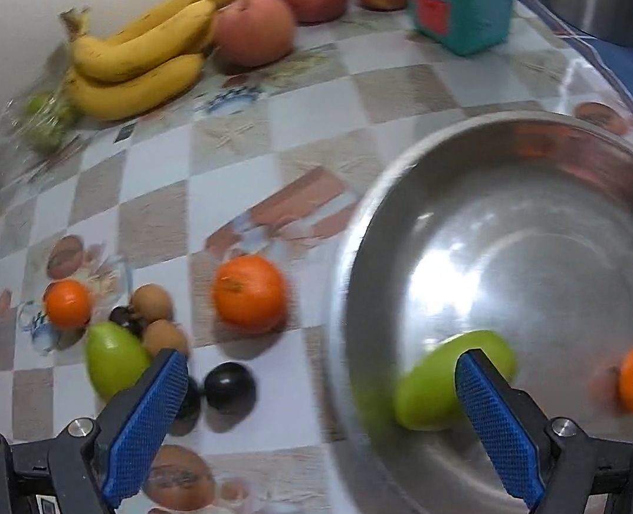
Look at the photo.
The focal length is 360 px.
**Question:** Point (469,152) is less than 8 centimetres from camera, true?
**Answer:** No.

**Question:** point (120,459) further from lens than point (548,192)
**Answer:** No.

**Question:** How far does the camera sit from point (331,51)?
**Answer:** Around 27.9 centimetres.

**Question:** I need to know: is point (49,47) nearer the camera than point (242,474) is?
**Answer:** No.

